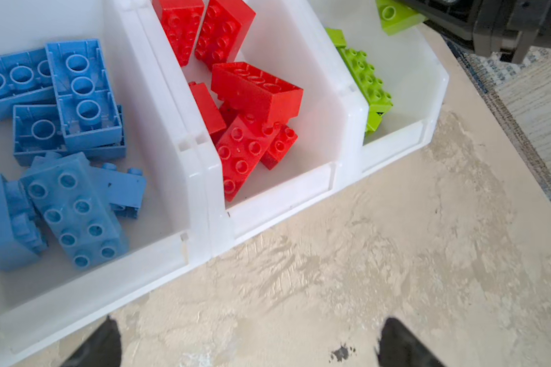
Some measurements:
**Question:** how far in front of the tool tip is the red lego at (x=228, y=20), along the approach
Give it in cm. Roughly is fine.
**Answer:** Roughly 20cm

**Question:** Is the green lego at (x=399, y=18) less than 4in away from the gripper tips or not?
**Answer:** No

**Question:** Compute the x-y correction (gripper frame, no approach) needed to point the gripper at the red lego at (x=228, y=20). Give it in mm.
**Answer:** Left 13mm, then up 57mm

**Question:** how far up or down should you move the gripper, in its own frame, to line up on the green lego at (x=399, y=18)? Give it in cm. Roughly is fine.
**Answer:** Up 6cm

